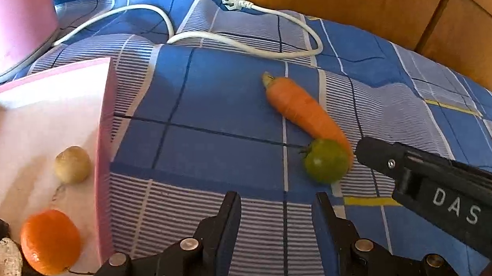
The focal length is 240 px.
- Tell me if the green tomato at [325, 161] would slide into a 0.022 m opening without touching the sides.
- No
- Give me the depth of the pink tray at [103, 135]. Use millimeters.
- Approximately 134 mm
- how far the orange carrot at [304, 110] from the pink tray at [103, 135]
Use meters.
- Approximately 0.156 m
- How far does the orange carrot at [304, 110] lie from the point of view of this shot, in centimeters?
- Approximately 19.9 cm
